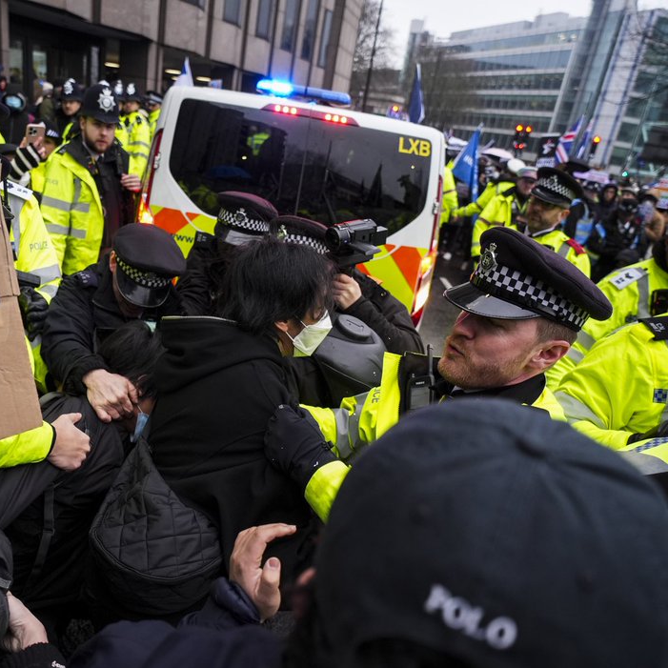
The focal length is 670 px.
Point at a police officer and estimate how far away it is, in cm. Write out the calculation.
Position in the image: (472, 361)
Opposite edges: (287, 471), (581, 273)
Size in pixels = √((581 − 287)² + (471 − 273)²) = 354 px
Real size ≈ 67.7 cm
Depth = focal length × real size ÷ size in pixels = 670 × 67.7 ÷ 354 = 128.1 cm
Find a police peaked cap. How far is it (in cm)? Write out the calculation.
Position in the image: (528, 284)
Opposite edges: (474, 271), (611, 305)
Size in pixels = √((611 − 474)² + (305 − 271)²) = 141 px
Real size ≈ 26.6 cm
Depth = focal length × real size ÷ size in pixels = 670 × 26.6 ÷ 141 = 126.4 cm
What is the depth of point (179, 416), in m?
1.269
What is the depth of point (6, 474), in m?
1.212
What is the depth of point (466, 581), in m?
0.512
